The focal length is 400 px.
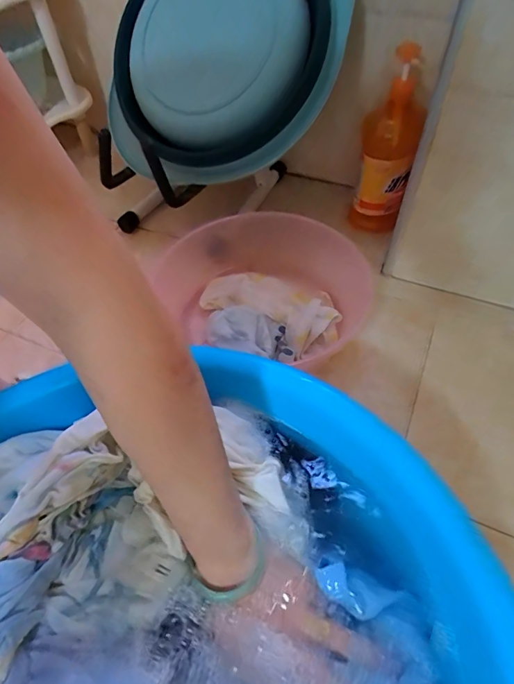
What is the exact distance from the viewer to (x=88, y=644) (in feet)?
0.966

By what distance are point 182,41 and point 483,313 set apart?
0.628 metres

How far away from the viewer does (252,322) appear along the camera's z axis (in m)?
0.577

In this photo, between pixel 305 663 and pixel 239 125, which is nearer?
pixel 305 663

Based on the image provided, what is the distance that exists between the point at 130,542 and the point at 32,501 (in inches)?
3.32

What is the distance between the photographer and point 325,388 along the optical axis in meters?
0.355

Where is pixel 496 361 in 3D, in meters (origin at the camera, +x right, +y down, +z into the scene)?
(0.337, 0.028, 0.570)

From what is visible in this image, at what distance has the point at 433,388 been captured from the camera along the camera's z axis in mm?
555

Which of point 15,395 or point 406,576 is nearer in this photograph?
point 406,576

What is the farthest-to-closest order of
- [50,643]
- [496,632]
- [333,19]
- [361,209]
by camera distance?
[361,209]
[333,19]
[50,643]
[496,632]

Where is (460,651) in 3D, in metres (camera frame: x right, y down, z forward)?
(0.137, 0.208, 0.272)

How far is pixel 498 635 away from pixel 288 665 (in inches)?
5.52

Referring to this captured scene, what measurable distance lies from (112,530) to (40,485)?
2.83 inches

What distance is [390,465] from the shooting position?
0.324m

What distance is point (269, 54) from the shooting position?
0.552 meters

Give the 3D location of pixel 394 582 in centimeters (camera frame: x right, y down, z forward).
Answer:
(10.8, 18.9, 31.8)

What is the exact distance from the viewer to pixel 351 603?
30.7cm

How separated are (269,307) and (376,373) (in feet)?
0.578

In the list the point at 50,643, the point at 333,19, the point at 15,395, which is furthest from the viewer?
the point at 333,19

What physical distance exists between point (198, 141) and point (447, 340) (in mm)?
480

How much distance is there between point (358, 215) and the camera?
0.746m

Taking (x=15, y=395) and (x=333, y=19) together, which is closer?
(x=15, y=395)

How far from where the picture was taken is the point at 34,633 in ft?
0.968
